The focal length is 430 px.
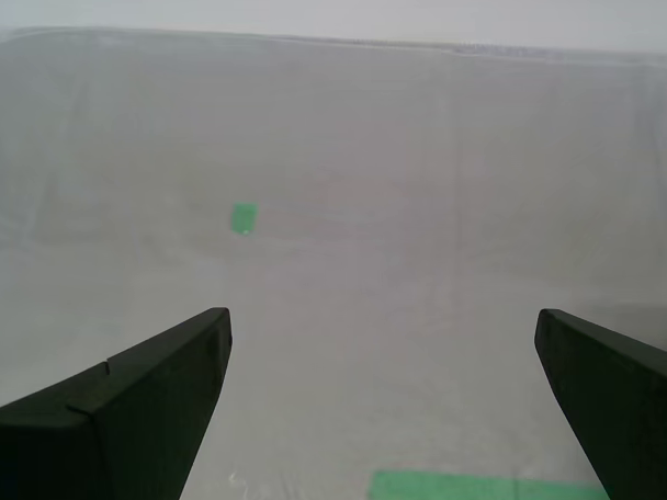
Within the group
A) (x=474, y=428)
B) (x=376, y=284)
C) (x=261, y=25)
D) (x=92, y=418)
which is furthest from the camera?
(x=261, y=25)

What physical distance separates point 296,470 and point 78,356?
17.7 cm

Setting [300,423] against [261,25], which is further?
[261,25]

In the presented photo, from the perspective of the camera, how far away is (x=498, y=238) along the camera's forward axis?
0.34m

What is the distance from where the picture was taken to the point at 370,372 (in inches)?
11.94

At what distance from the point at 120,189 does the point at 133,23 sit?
183 mm

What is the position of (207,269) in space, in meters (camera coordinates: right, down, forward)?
(-0.097, 0.015, 0.335)

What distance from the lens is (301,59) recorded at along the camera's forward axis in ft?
1.36

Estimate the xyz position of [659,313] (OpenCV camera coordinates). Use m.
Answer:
(0.246, 0.048, 0.316)

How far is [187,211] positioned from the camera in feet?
1.17

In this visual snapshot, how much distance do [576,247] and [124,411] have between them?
13.96 inches

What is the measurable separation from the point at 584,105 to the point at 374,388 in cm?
32.0

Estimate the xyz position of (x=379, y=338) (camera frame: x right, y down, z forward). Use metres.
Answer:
(0.033, 0.064, 0.312)

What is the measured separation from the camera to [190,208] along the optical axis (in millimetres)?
356

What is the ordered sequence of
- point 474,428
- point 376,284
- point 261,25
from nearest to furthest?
point 474,428
point 376,284
point 261,25

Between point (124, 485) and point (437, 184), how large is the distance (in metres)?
0.33

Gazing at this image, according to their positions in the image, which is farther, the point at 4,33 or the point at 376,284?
the point at 4,33

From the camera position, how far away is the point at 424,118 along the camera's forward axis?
1.267 ft

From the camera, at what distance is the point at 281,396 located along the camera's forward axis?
0.30 meters

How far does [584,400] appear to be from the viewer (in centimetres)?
8.6

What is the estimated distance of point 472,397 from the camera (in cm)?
29.6

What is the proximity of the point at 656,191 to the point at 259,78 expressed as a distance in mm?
364

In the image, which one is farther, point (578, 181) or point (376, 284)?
point (578, 181)
